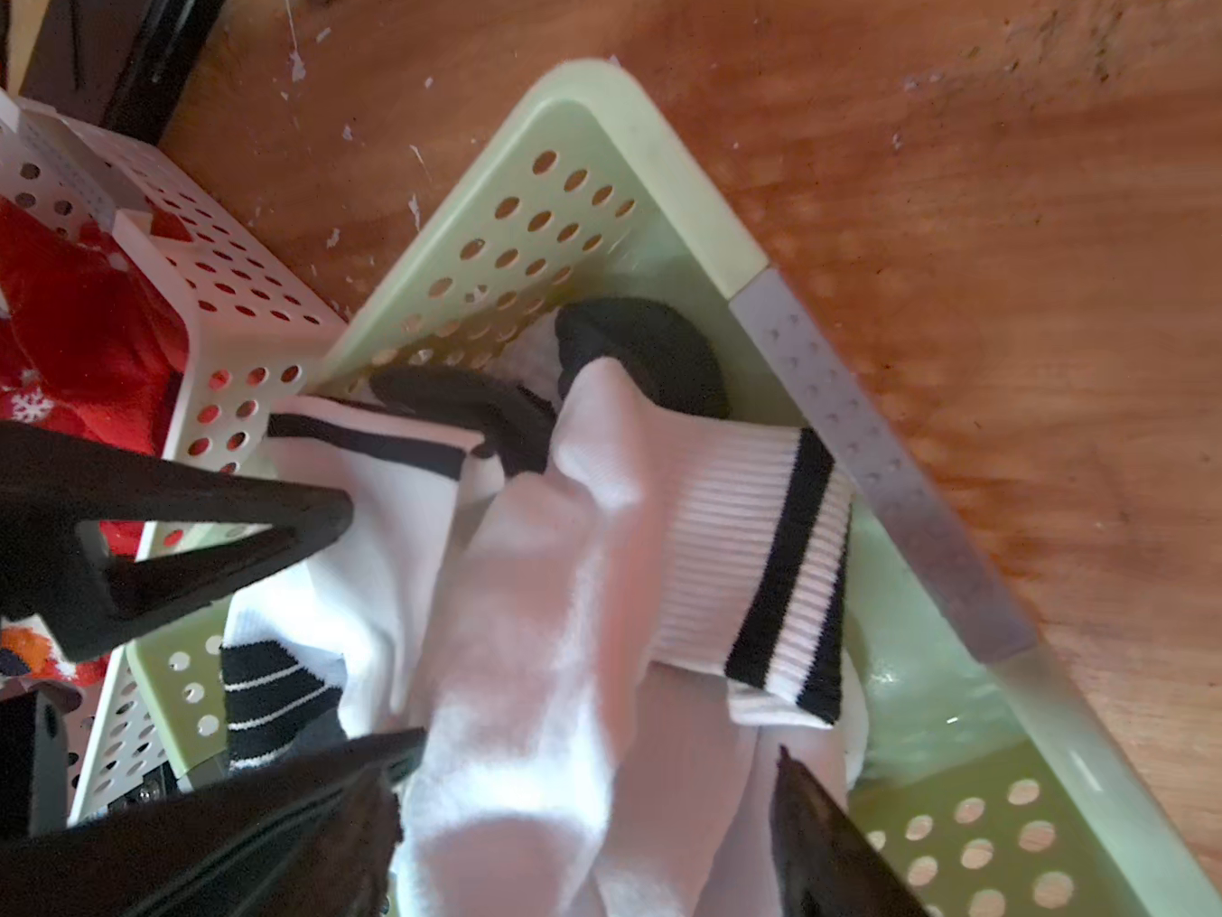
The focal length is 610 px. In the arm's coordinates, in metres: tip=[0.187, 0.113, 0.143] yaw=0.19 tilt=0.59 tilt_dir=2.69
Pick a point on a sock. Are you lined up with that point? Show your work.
Sock: pixel (341, 606)
Spot straight below the gripper: (700, 653)
Gap right in the image ≈ -0.096 m
Gap up in the image ≈ 0.000 m
Image right, in the arm's axes = (cos(yaw), sin(yaw)) = (cos(0.19), sin(0.19)) = (0.982, 0.189)
Image up, in the arm's axes = (-sin(yaw), cos(yaw)) = (-0.189, 0.982)
Move = gap right × image right + gap up × image up = -0.096 × (0.982, 0.189) + 0.000 × (-0.189, 0.982) = (-0.094, -0.018) m
Target = tip + move = (0.187, 0.113) + (-0.094, -0.018) = (0.093, 0.095) m
Length of the move = √((-0.094)² + (-0.018)²) = 0.096 m
Lined up (within 0.02 m)? 0.096 ≥ 0.02, so no
